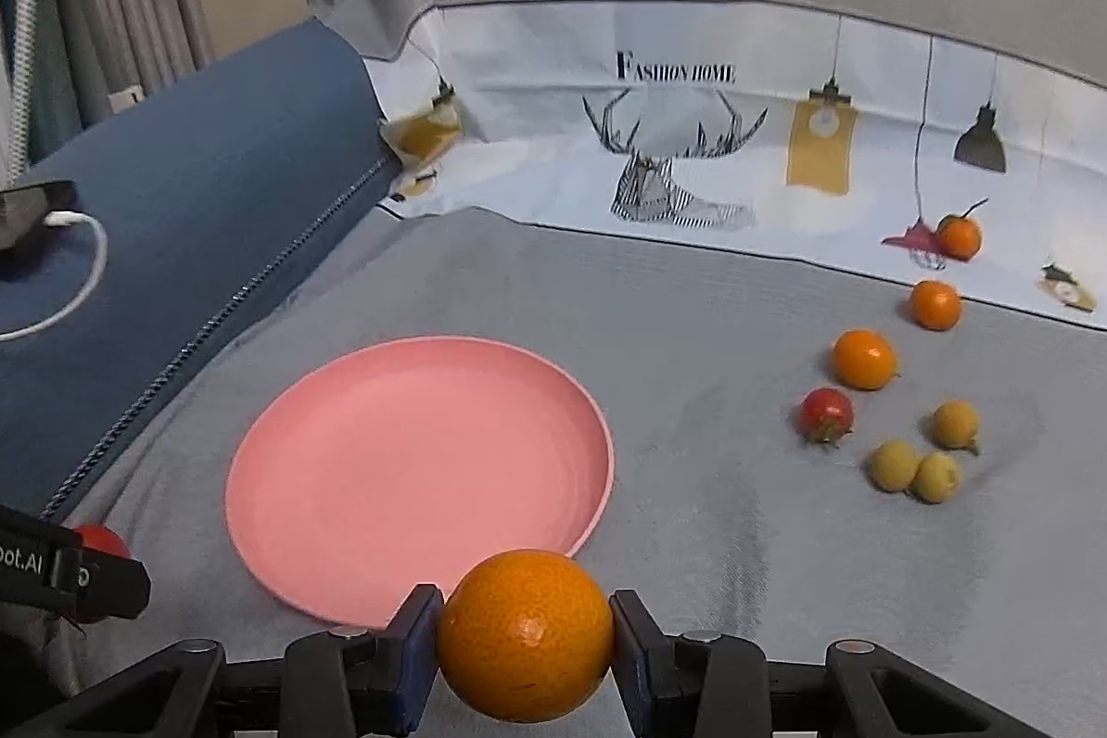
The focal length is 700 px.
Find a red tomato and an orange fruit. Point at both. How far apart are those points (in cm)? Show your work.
Red tomato: at (824, 416), depth ≈ 36.0 cm
Orange fruit: at (526, 633), depth ≈ 11.9 cm
Gap across the image ≈ 17.1 cm
Depth gap = 36.0 - 11.9 = 24.1 cm
Distance = √(gap across the image² + depth gap²) = √(17.1² + 24.1²) = 29.6 cm
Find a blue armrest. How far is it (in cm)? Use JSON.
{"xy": [222, 190], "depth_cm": 42.5}
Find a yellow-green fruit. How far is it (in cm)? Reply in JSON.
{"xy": [938, 475], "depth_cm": 32.2}
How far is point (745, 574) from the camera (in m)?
0.31
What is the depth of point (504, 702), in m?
0.12
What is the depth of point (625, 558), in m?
0.32
